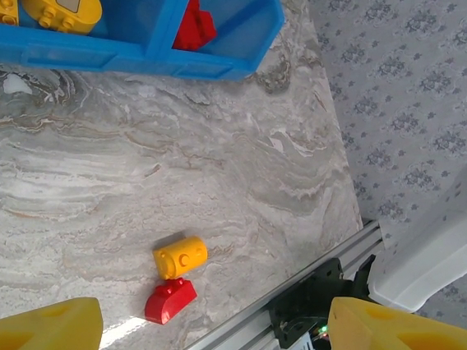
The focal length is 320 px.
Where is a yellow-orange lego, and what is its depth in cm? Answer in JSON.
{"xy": [185, 255], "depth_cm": 33.0}
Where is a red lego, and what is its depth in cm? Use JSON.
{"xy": [170, 297], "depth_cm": 31.1}
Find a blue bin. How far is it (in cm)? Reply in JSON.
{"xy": [132, 38], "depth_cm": 31.0}
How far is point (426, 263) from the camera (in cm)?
31.4
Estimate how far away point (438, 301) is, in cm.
65.4
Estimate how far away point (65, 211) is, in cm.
28.9
